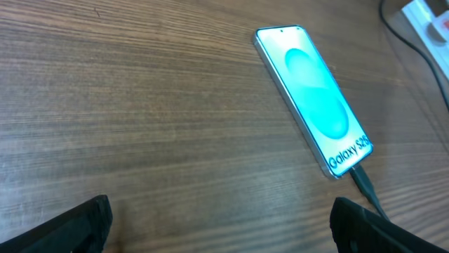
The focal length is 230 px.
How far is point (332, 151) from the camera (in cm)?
18.8
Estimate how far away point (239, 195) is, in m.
0.15
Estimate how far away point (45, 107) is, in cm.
11.5
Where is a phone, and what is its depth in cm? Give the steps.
Location: (340, 145)
Opposite edges: (272, 27), (352, 166)
Apparent size = sqrt((352 - 272)**2 + (166 - 27)**2) = 160 px
Physical size ~ 14.4 cm
Distance = focal length * physical size / apparent size = 230 * 14.4 / 160 = 20.7 cm
